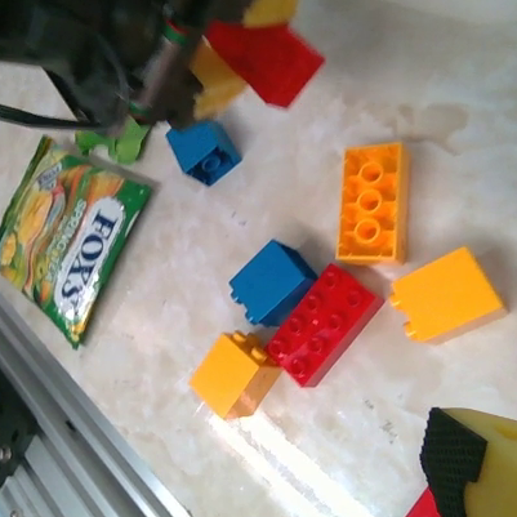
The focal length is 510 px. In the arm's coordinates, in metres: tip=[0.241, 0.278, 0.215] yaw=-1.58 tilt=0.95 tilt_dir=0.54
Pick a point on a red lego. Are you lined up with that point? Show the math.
Red lego: pixel (326, 320)
Going straight down, the gripper lands at: (439, 414)
Gap right in the picture ≈ -0.045 m
Gap up in the picture ≈ 0.049 m
Picture right, in the arm's axes = (cos(yaw), sin(yaw)) = (cos(-1.58), sin(-1.58)) = (-0.009, -1.000)
Picture up, in the arm's axes = (-sin(yaw), cos(yaw)) = (1.000, -0.009)
Move = gap right × picture right + gap up × picture up = -0.045 × (-0.009, -1.000) + 0.049 × (1.000, -0.009) = (0.049, 0.045) m
Goal = tip + move = (0.241, 0.278) + (0.049, 0.045) = (0.290, 0.323) m
Length of the move = √(0.049² + 0.045²) = 0.067 m
Lined up (within 0.02 m)? 0.067 ≥ 0.02, so no
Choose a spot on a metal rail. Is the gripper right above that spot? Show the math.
Metal rail: pixel (18, 353)
Going straight down, the gripper lands at: (439, 414)
Gap right in the picture ≈ -0.353 m
Gap up in the picture ≈ 0.052 m
Picture right, in the arm's axes = (cos(yaw), sin(yaw)) = (cos(-1.58), sin(-1.58)) = (-0.009, -1.000)
Picture up, in the arm's axes = (-sin(yaw), cos(yaw)) = (1.000, -0.009)
Move = gap right × picture right + gap up × picture up = -0.353 × (-0.009, -1.000) + 0.052 × (1.000, -0.009) = (0.055, 0.353) m
Goal = tip + move = (0.241, 0.278) + (0.055, 0.353) = (0.296, 0.631) m
Length of the move = √(0.055² + 0.353²) = 0.357 m
Lined up (within 0.02 m)? 0.357 ≥ 0.02, so no
